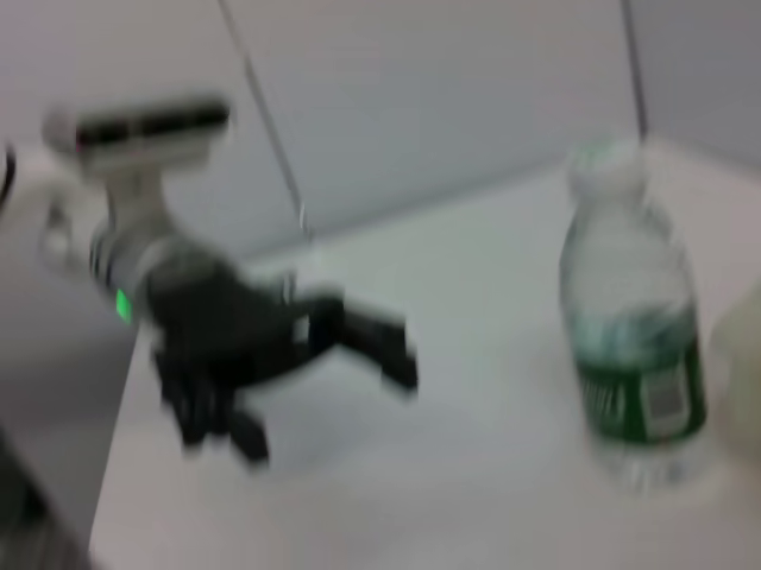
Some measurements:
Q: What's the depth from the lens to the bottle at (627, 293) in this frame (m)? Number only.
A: 0.311
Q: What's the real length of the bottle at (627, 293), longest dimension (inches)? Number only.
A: 6.5
